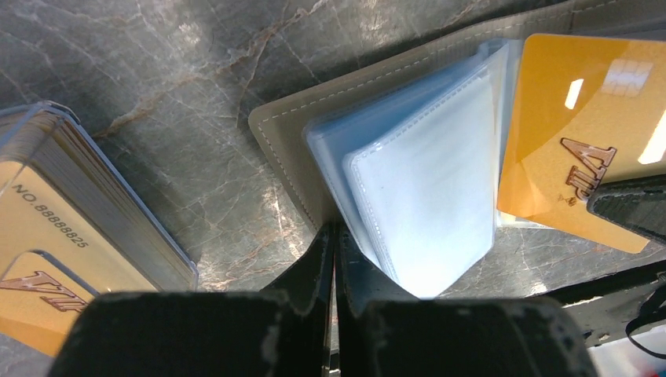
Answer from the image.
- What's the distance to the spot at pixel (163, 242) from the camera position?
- approx. 13.1 cm
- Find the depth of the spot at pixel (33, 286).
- approx. 10.4 cm
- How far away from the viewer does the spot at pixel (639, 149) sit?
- approx. 10.4 cm
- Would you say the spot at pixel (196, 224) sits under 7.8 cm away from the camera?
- nope
